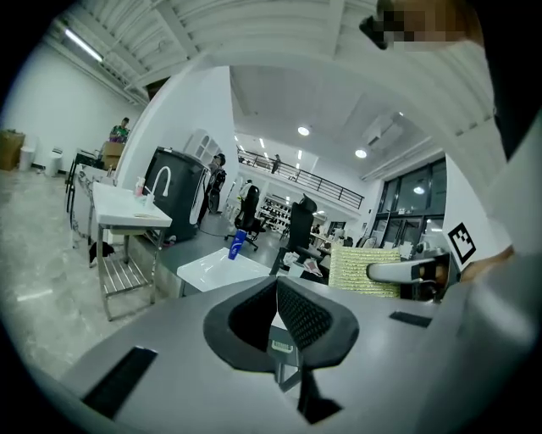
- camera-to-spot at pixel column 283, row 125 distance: 16.7ft
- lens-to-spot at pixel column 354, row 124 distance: 12.1ft
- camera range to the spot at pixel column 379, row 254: 0.5ft
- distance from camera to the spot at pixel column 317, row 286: 0.3ft
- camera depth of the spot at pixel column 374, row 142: 12.0ft
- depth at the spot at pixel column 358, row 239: 15.6ft
